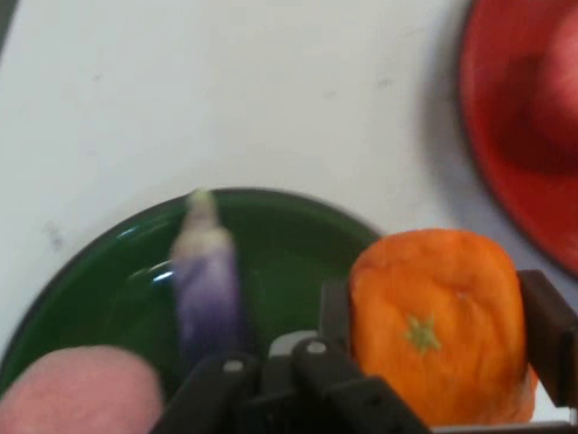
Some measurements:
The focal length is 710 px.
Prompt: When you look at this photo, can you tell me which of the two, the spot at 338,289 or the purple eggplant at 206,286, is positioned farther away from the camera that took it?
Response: purple eggplant at 206,286

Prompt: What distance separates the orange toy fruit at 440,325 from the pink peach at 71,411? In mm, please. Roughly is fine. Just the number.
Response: 190

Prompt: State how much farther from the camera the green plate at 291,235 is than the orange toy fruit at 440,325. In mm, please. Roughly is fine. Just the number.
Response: 190

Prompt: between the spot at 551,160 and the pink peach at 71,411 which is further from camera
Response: spot at 551,160

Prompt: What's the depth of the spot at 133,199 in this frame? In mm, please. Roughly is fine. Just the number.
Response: 374

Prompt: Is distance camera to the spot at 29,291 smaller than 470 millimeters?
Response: yes

